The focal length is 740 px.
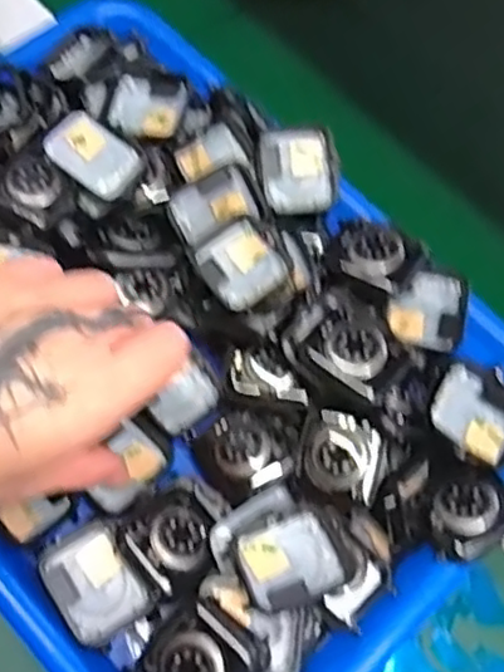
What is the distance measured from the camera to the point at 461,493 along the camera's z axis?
1.044ft

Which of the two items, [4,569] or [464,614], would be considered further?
[464,614]

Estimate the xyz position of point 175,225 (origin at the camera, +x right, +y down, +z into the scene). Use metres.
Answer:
(-0.036, -0.051, 0.346)

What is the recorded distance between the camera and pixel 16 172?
335 millimetres

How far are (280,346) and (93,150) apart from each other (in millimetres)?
129

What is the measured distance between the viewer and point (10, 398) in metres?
0.24

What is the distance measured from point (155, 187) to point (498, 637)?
0.842ft

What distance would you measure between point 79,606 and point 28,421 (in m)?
0.09

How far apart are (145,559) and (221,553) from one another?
3.1 centimetres

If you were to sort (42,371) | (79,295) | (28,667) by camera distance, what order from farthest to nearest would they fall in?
1. (28,667)
2. (79,295)
3. (42,371)

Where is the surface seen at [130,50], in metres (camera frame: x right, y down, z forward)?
(-0.063, -0.146, 0.381)

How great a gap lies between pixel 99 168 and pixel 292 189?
95mm

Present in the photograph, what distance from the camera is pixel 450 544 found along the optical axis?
31.0cm

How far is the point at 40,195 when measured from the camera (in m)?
0.33

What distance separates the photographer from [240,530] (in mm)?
303

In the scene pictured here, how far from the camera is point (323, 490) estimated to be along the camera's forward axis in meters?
0.32

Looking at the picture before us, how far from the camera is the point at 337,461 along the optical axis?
1.050ft

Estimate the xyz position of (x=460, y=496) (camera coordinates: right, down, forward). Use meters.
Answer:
(0.086, 0.067, 0.317)

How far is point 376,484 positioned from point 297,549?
0.144 feet

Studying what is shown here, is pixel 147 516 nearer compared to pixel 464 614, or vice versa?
pixel 147 516

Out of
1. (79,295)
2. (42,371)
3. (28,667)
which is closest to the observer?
(42,371)

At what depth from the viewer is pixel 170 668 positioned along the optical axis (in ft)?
0.89
